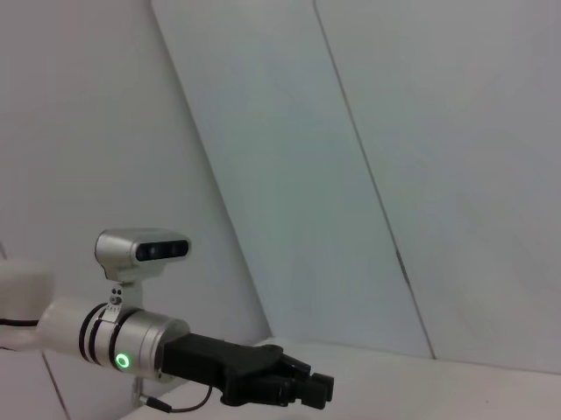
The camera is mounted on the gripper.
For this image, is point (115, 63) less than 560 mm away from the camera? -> no
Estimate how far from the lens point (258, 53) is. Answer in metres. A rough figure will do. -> ~0.78 m
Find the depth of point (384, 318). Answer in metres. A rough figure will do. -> ~0.73 m
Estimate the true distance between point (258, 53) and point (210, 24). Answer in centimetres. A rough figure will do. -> ~13 cm
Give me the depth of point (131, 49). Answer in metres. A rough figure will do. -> ~0.95 m
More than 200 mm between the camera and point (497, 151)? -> yes
